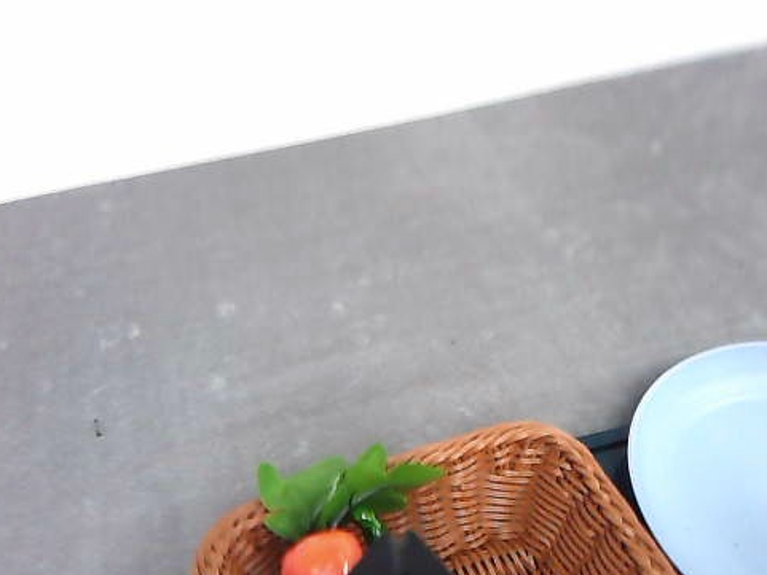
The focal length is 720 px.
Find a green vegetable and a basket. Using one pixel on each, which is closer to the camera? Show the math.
Green vegetable: pixel (329, 492), depth ≈ 33.6 cm
Basket: pixel (531, 524), depth ≈ 37.9 cm
Comparison: 33.6 < 37.9
Closer: green vegetable
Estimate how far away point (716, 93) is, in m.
0.715
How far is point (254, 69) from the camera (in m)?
0.622
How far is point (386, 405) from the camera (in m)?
0.465
